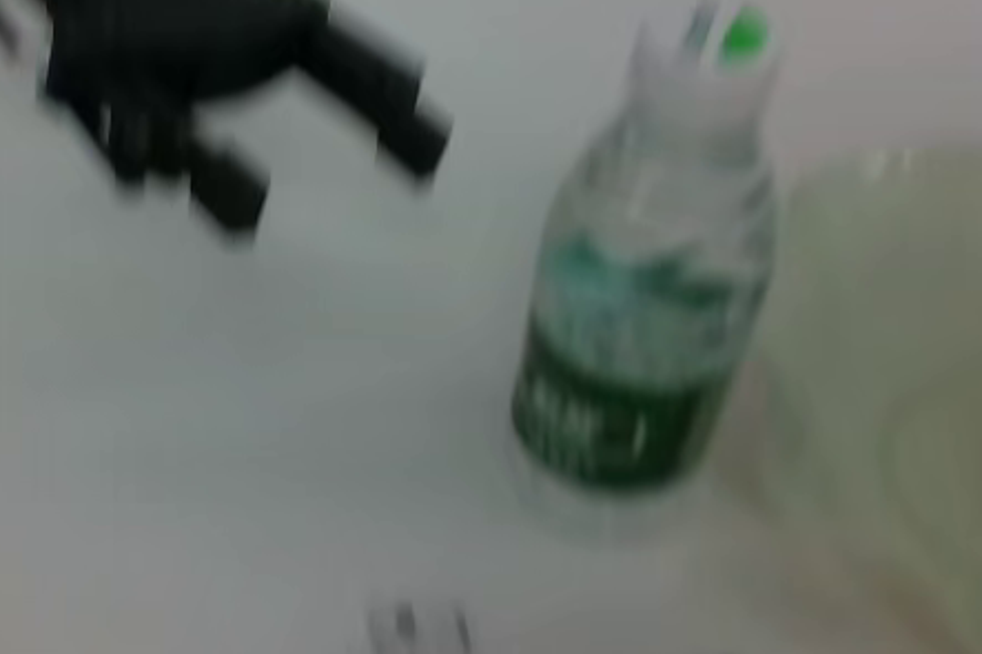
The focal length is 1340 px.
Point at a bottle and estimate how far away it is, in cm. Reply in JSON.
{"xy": [657, 238], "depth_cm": 32.8}
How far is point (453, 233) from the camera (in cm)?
49.6
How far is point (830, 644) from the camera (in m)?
0.38
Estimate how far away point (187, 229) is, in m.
0.50
